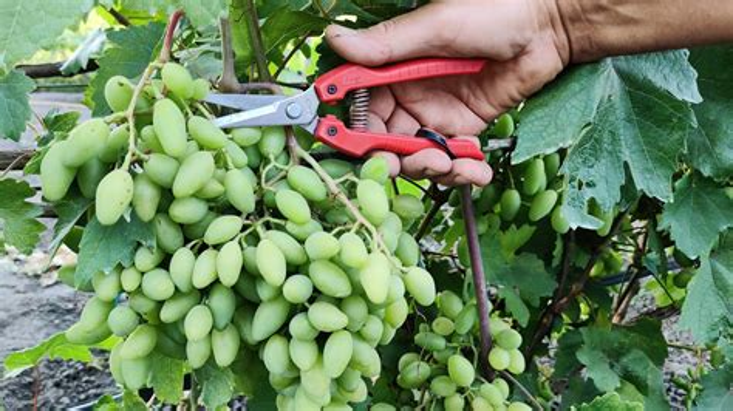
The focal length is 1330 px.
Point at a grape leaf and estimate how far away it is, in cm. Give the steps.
Location: (613, 127)
Endpoints: (514, 161), (695, 76)
Span in the image = sqrt((695 - 514)^2 + (161 - 76)^2) = 200 px
Physical span: about 14.6 cm
Depth = focal length * physical span / span in the image = 1330 * 14.6 / 200 = 97.1 cm
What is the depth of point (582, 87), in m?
0.974
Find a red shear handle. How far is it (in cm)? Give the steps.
Location: (388, 74)
Endpoints: (314, 85), (484, 61)
Span in the image = sqrt((484 - 314)^2 + (85 - 61)^2) = 172 px
Physical span: about 11.6 cm
Depth = focal length * physical span / span in the image = 1330 * 11.6 / 172 = 89.7 cm
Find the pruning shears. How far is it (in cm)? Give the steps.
Location: (359, 108)
Endpoints: (204, 99), (483, 65)
Span in the image = sqrt((483 - 204)^2 + (99 - 65)^2) = 281 px
Physical span: about 18.8 cm
Depth = focal length * physical span / span in the image = 1330 * 18.8 / 281 = 89.0 cm
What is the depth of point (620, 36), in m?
0.952
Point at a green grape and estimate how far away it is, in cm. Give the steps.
Location: (56, 172)
Endpoints: (54, 200), (59, 141)
Span in the image = sqrt((59 - 54)^2 + (200 - 141)^2) = 59 px
Physical span: about 3.4 cm
Depth = focal length * physical span / span in the image = 1330 * 3.4 / 59 = 76.6 cm
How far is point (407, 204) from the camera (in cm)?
87.5
